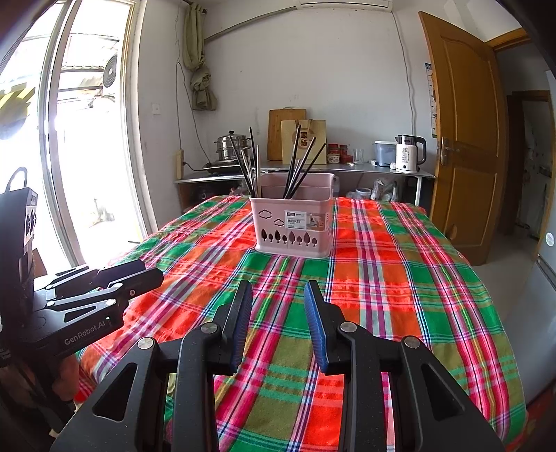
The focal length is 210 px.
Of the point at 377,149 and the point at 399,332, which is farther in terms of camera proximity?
the point at 377,149

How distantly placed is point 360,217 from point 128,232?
7.990 feet

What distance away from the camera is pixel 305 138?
135.7 cm

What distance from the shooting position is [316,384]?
0.173 m

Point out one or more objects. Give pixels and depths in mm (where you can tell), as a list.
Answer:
- plaid tablecloth (382,278): 310 mm
- metal counter (347,169): 1204 mm
- pink utensil basket (294,226): 378 mm
- wooden door (462,138)

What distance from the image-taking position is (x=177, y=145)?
4.762 ft

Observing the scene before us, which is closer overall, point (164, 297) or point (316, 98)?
point (164, 297)

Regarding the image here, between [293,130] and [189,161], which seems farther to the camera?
[189,161]

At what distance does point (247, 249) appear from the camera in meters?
0.421

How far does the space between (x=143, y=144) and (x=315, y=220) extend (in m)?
1.385

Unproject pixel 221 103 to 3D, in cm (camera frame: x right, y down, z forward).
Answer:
(-49.4, -116.9, 161.9)

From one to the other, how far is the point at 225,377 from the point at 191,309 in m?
0.125

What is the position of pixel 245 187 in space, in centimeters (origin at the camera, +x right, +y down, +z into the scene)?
(-22.1, -32.4, 149.1)

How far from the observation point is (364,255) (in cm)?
37.1

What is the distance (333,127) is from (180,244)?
4.970 ft

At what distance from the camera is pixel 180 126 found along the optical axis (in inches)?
56.18

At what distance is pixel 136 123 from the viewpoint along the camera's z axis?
1.071 meters

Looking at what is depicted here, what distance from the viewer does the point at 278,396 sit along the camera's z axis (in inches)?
6.43
